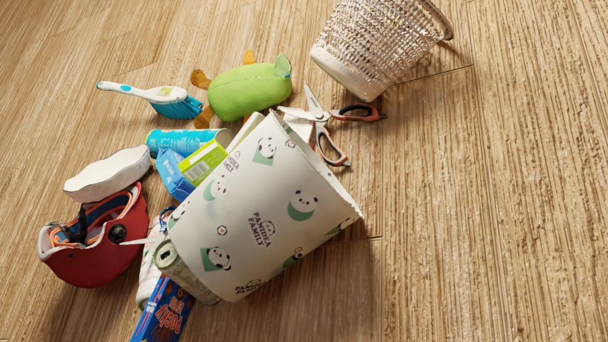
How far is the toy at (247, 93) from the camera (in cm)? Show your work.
Edge pixels: (194, 121), (291, 84)
Real size parallel to the image plane: about 23.0 cm
Size in pixels = sqrt((291 - 194)^2 + (121 - 84)^2) = 104 px
Focal length: about 560 px
Depth = focal length * real size / size in pixels = 560 * 23.0 / 104 = 123.8 cm
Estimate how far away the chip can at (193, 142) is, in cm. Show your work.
Edge pixels: (144, 142), (232, 138)
Real size parallel to the image plane: about 19.4 cm
Size in pixels = sqrt((232 - 144)^2 + (142 - 138)^2) = 88 px
Depth = focal length * real size / size in pixels = 560 * 19.4 / 88 = 123.5 cm
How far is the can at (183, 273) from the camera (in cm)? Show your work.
Edge pixels: (158, 244), (210, 305)
Real size parallel to the image plane: about 13.7 cm
Size in pixels = sqrt((210 - 158)^2 + (305 - 244)^2) = 80 px
Depth = focal length * real size / size in pixels = 560 * 13.7 / 80 = 95.9 cm
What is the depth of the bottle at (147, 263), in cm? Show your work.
Edge pixels: (157, 216), (141, 310)
Real size parallel to the image plane: about 18.2 cm
Size in pixels = sqrt((157 - 141)^2 + (310 - 216)^2) = 95 px
Depth = focal length * real size / size in pixels = 560 * 18.2 / 95 = 107.3 cm
